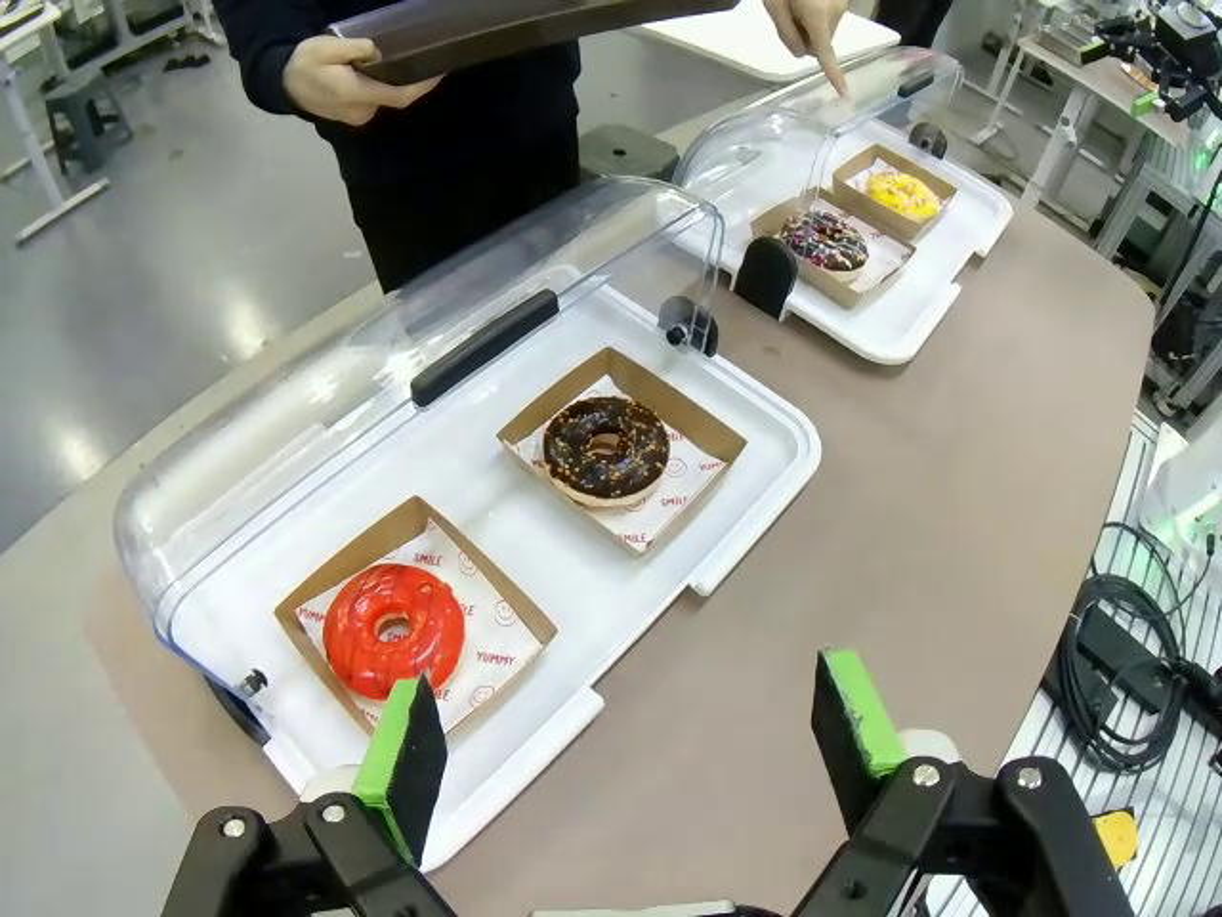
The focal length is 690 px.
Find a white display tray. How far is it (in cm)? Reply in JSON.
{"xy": [604, 593], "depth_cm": 47.0}
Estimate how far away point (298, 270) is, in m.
1.914
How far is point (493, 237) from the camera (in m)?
0.422
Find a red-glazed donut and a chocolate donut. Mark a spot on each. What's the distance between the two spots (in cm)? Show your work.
Red-glazed donut: pixel (388, 593), depth ≈ 42.1 cm
Chocolate donut: pixel (604, 444), depth ≈ 50.5 cm
Offset across the image ≈ 16.8 cm
Depth offset = 50.5 - 42.1 = 8.4 cm
Distance = √(offset across the image² + depth offset²) = √(16.8² + 8.4²) = 18.8 cm
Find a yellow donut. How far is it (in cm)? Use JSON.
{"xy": [902, 191], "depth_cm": 73.6}
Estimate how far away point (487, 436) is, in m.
0.534
